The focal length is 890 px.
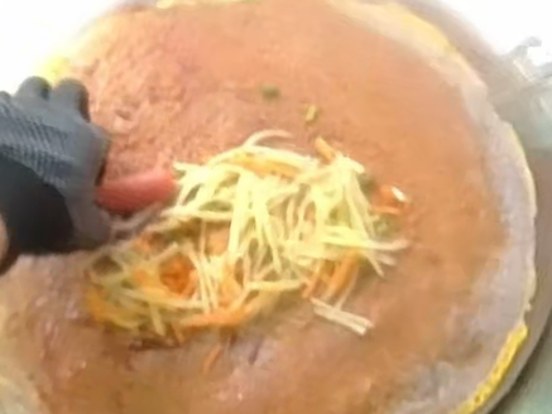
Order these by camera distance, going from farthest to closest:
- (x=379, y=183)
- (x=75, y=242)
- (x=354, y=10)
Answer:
(x=354, y=10), (x=379, y=183), (x=75, y=242)

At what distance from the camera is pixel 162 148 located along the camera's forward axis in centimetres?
60.2

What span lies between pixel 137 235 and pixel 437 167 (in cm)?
19.7

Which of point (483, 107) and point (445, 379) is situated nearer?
point (445, 379)

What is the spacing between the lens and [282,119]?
1.976 ft

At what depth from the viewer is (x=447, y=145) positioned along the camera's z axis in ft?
1.899

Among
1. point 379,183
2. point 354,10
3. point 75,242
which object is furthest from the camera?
point 354,10

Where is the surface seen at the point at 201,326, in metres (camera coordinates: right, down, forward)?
(-0.044, 0.071, 0.537)

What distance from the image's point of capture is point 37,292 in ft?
1.874

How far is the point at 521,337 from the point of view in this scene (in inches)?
20.42

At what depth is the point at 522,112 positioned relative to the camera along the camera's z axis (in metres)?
0.582

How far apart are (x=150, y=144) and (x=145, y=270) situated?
3.77 inches

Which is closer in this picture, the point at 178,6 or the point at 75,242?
the point at 75,242

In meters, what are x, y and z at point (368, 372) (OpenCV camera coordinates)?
(0.053, 0.095, 0.518)

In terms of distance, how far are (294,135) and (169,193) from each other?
9.1 cm

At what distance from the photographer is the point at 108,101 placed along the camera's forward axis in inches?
24.60

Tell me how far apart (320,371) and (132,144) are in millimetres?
203

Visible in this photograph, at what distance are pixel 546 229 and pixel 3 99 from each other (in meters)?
0.338

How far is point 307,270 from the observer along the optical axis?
54.4cm

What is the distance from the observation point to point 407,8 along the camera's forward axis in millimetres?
630

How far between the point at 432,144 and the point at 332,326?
140 millimetres

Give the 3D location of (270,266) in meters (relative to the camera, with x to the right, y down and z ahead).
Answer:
(-0.003, 0.036, 0.547)
